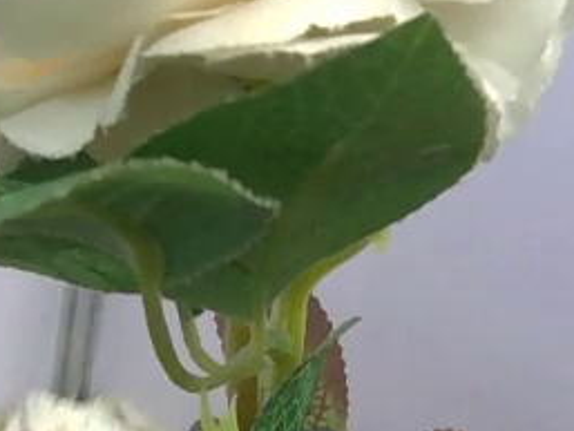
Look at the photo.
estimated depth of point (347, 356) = 83.9 centimeters
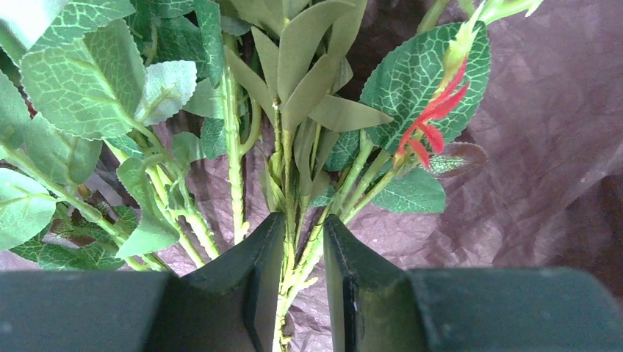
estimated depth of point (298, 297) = 20.3 centimeters
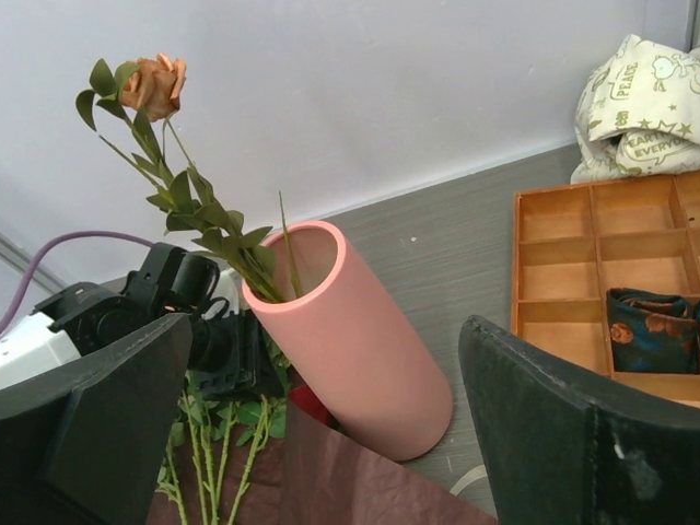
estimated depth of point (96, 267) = 96.8 centimeters
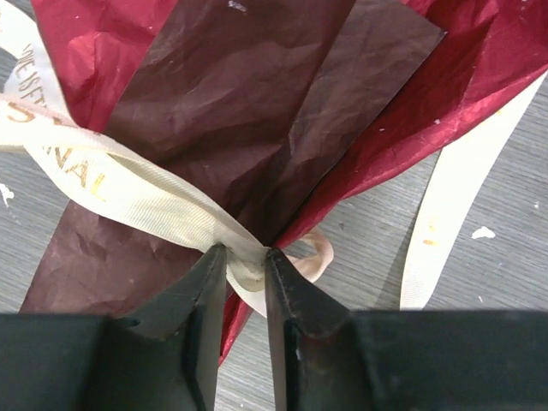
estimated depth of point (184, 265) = 15.0 centimeters
